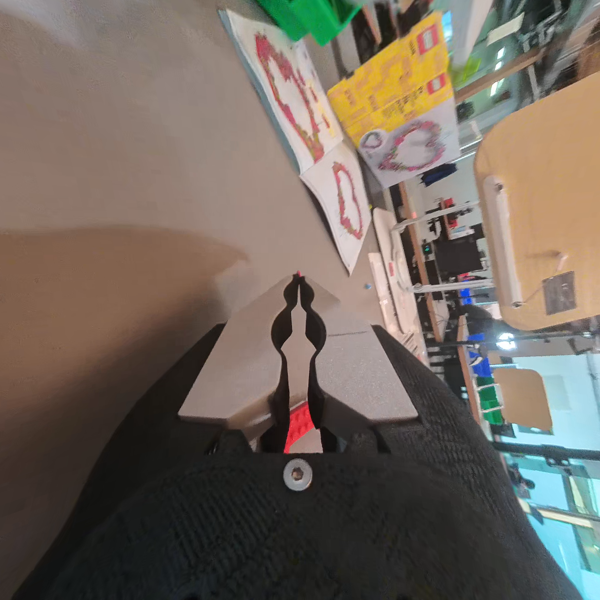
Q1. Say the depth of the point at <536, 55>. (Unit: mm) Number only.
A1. 4496

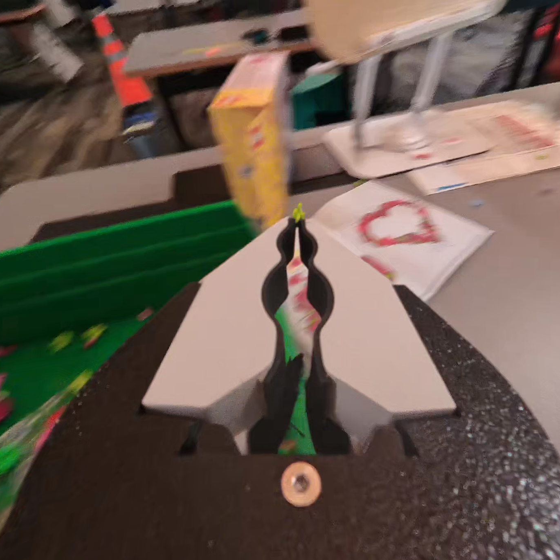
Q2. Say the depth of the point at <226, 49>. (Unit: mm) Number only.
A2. 1417

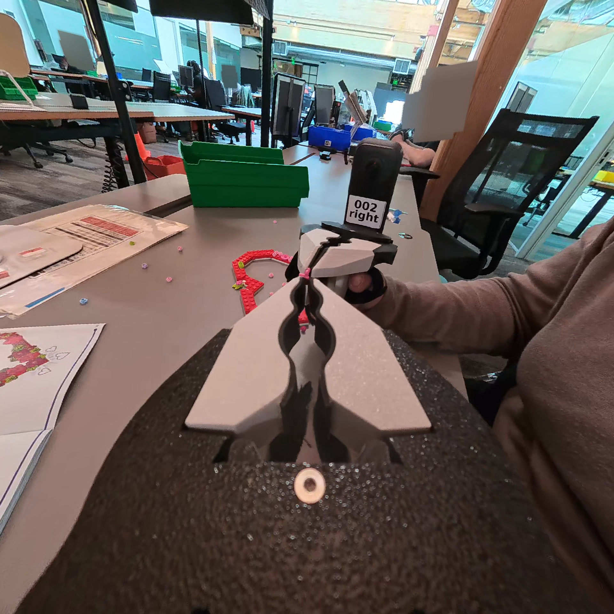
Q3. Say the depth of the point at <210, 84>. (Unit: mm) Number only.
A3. 3977

